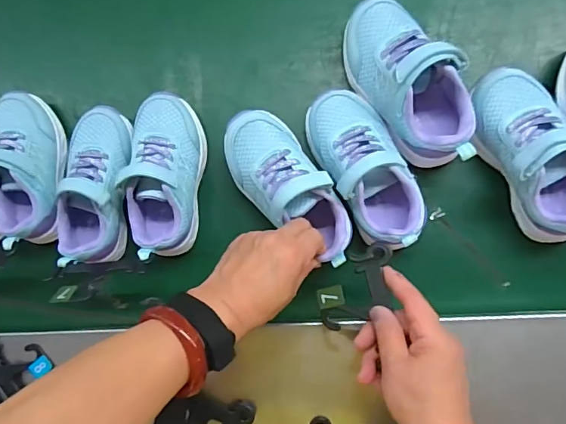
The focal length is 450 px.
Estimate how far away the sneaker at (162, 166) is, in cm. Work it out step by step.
Edges: (165, 92), (145, 260)
True size parallel to the image plane ~ 17.1 cm
Size in pixels = sqrt((165 - 145)**2 + (260 - 92)**2) = 169 px
Depth = focal length * true size / size in pixels = 450 * 17.1 / 169 = 45.5 cm
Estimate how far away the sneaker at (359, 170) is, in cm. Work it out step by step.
Edges: (322, 94), (412, 244)
True size parallel to the image plane ~ 16.3 cm
Size in pixels = sqrt((412 - 322)**2 + (244 - 94)**2) = 175 px
Depth = focal length * true size / size in pixels = 450 * 16.3 / 175 = 41.9 cm
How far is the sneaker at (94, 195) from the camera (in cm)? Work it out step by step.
Edges: (98, 105), (90, 263)
True size parallel to the image plane ~ 16.5 cm
Size in pixels = sqrt((98 - 90)**2 + (263 - 105)**2) = 158 px
Depth = focal length * true size / size in pixels = 450 * 16.5 / 158 = 47.0 cm
